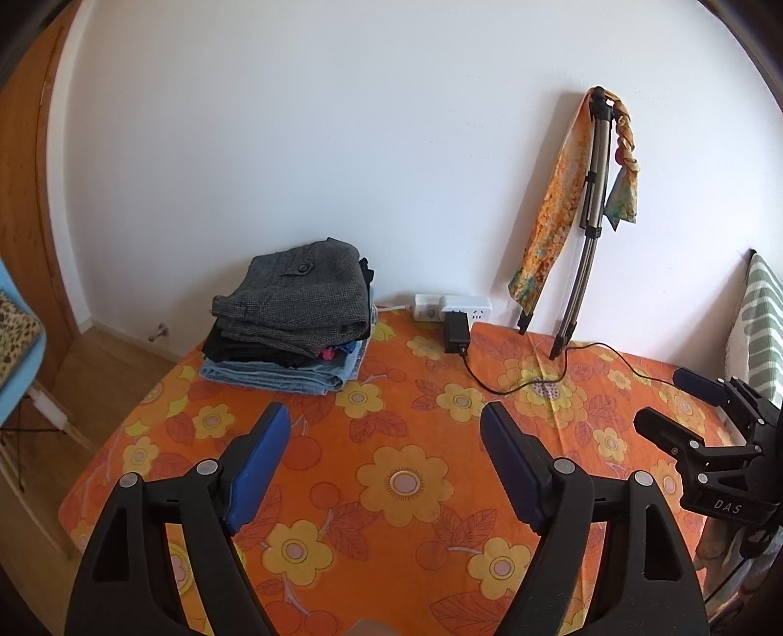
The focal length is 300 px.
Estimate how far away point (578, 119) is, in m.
0.345
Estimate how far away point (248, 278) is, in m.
0.441
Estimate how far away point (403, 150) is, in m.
0.457
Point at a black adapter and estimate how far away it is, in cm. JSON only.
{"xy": [455, 321], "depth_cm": 49.4}
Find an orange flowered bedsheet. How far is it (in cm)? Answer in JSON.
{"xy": [384, 517], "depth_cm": 24.8}
